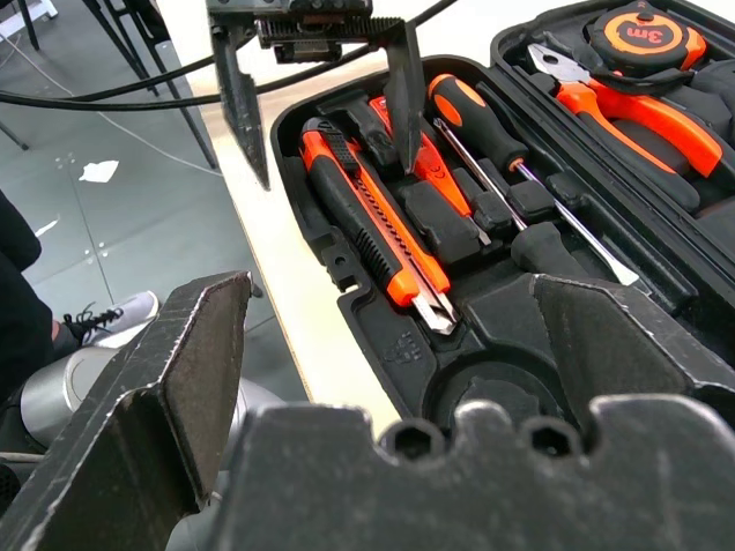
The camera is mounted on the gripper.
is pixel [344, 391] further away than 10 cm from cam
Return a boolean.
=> true
